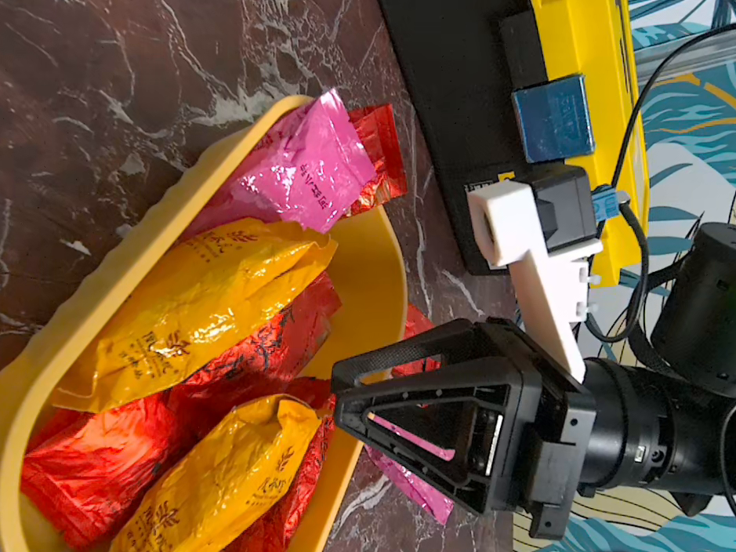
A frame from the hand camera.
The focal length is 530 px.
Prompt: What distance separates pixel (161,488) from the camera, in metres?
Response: 0.216 metres.

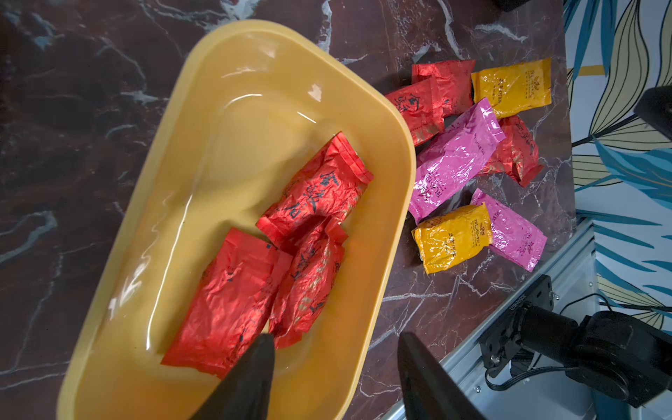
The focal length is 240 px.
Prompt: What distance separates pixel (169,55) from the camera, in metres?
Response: 0.166 metres.

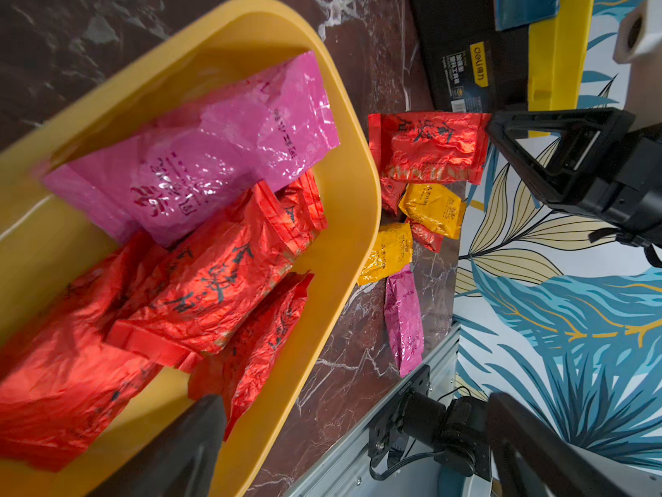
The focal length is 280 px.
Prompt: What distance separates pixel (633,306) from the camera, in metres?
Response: 0.471 metres.

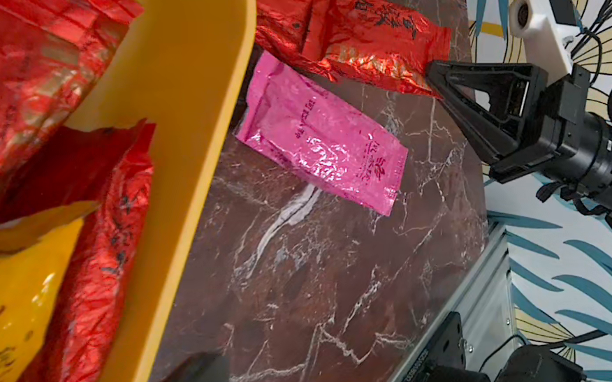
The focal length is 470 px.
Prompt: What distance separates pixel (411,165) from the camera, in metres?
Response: 0.472 metres.

